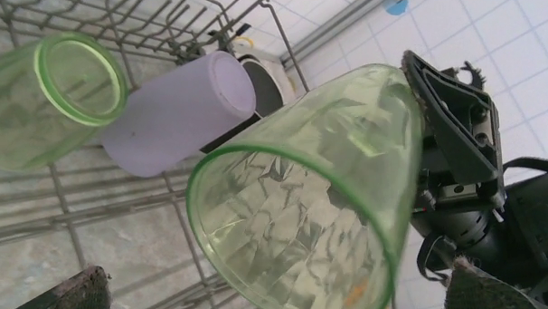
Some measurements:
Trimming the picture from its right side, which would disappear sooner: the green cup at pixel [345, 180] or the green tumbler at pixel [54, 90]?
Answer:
The green cup.
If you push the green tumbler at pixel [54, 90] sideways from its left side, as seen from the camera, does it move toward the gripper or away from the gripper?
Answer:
Toward the gripper.
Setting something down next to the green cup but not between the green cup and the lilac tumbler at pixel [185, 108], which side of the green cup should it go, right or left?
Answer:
Right.
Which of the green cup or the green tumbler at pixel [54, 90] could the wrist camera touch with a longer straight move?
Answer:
The green tumbler.
